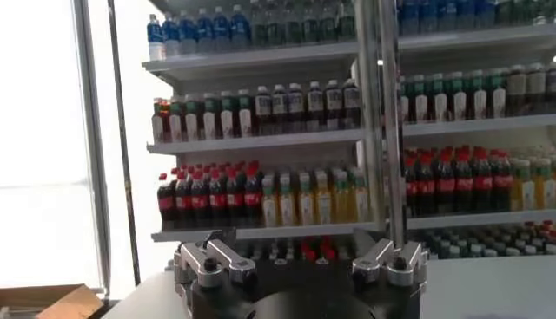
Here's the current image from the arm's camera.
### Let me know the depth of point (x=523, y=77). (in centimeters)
108.2 cm.

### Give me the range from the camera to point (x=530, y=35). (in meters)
1.103 m.

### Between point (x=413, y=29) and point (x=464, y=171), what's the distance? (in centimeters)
58.1 cm.

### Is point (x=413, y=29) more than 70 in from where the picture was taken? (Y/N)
N.

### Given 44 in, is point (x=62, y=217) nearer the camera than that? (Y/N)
N.

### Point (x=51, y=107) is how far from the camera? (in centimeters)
187.4 cm.

